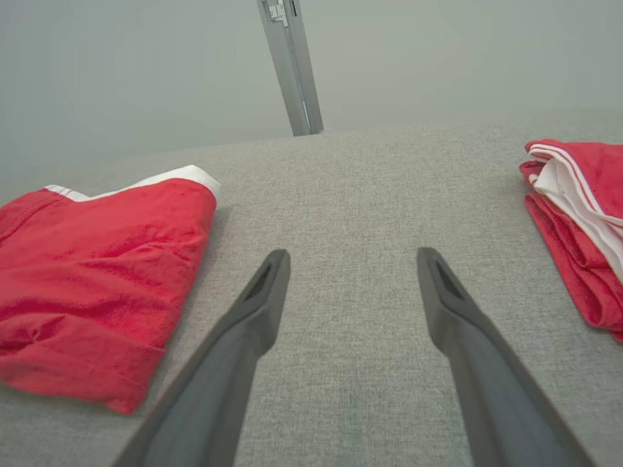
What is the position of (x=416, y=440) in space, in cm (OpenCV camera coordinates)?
(4.5, 8.9, 13.2)

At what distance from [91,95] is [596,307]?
2.887 ft

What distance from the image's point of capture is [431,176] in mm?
257

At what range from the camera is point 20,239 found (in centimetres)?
22.9

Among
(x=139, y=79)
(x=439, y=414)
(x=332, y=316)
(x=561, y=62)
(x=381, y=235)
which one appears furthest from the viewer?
(x=139, y=79)

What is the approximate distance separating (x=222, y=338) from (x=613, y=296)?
0.596 feet

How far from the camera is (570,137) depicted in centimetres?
26.7

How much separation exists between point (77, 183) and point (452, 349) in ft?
1.57

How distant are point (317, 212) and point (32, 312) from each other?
176mm

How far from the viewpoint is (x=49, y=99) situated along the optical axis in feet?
2.35

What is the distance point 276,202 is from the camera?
271 millimetres

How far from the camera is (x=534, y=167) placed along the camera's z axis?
212mm

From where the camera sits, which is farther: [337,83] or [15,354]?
[337,83]

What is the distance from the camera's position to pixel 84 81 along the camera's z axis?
2.225ft

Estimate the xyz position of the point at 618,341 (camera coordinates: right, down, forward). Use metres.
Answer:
(0.146, 0.052, 0.136)

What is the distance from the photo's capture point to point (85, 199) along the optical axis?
0.844ft

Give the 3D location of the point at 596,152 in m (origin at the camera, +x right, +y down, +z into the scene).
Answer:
(0.193, -0.055, 0.196)

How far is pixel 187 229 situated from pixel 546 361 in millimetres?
217

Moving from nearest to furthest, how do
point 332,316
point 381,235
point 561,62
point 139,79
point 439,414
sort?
point 439,414, point 332,316, point 381,235, point 561,62, point 139,79

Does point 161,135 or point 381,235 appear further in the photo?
point 161,135

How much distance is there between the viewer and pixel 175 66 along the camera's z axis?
2.082 ft

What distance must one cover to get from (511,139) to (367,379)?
0.832ft

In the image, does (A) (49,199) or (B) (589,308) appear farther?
(A) (49,199)
